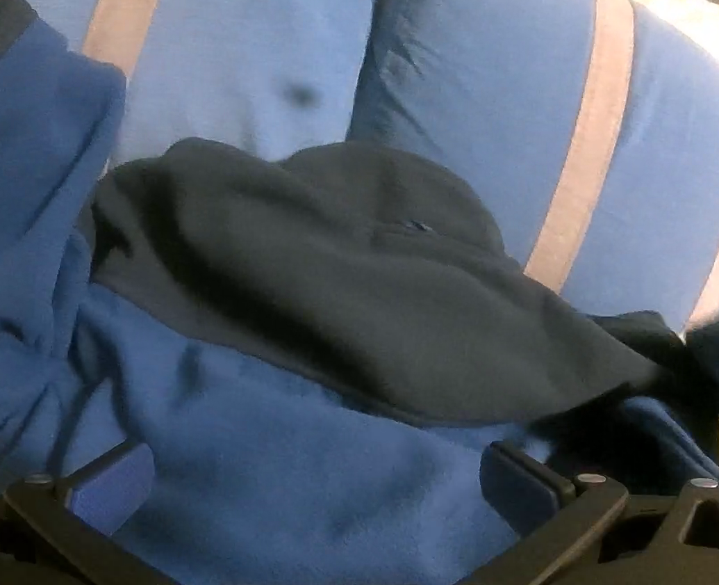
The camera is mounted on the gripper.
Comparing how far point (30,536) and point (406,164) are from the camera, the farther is point (406,164).
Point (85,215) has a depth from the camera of 9.6 in.
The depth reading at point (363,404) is 9.6 in.
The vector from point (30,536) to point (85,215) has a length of 8.4 in.
